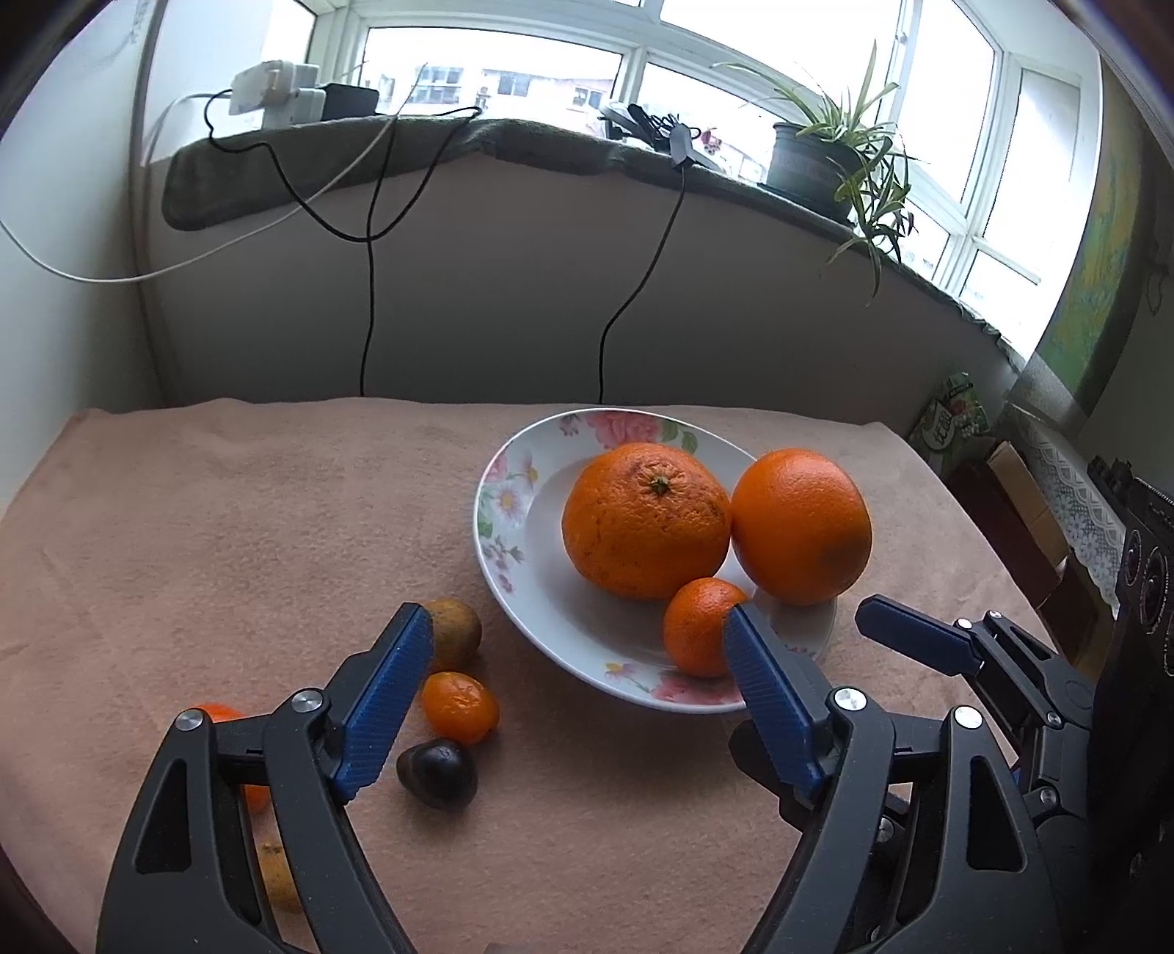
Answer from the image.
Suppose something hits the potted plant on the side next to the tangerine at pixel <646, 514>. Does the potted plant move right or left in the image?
Right.
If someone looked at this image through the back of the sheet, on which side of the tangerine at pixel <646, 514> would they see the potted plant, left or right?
Left.
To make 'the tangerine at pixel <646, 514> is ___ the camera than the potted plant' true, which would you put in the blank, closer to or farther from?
Closer to.
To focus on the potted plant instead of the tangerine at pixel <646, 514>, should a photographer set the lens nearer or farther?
Farther.
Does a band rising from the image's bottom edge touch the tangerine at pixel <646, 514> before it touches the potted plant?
Yes.
